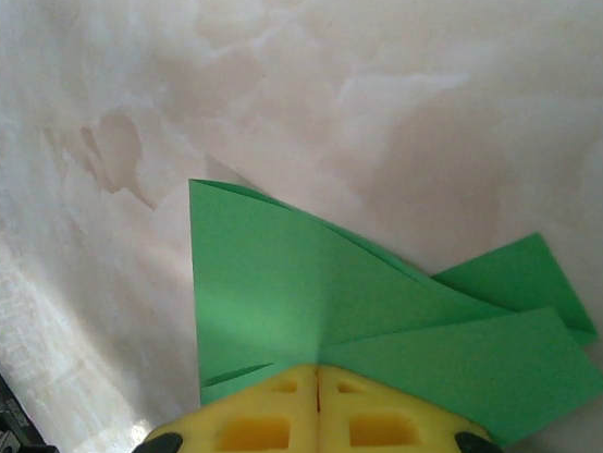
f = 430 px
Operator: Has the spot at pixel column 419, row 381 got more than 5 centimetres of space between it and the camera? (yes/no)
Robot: Yes
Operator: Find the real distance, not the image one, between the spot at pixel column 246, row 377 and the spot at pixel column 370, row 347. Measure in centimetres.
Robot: Approx. 4.4 centimetres
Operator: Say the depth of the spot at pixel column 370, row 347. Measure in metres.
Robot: Approx. 0.080 metres
